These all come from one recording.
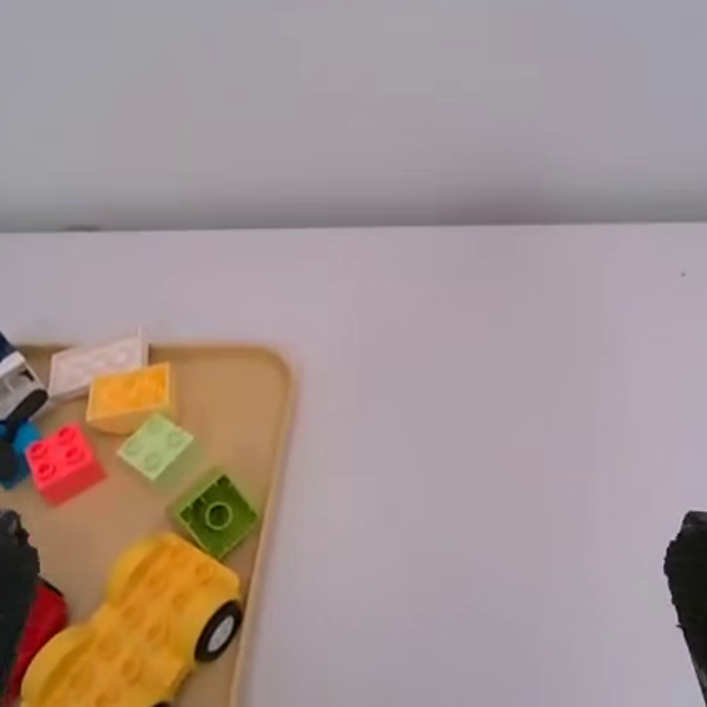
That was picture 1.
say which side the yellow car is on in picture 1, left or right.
left

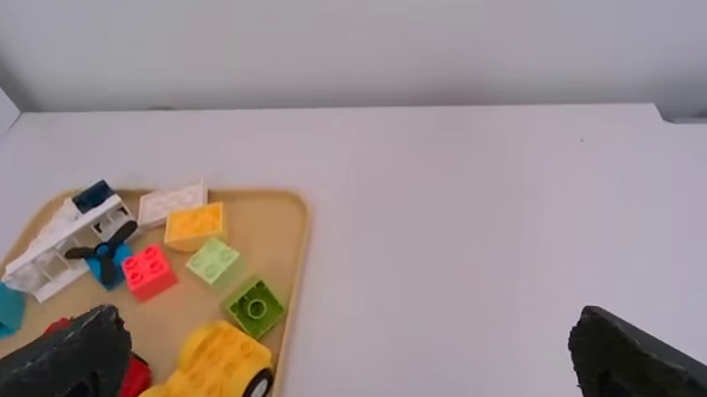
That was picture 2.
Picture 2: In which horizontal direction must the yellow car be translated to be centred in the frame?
right

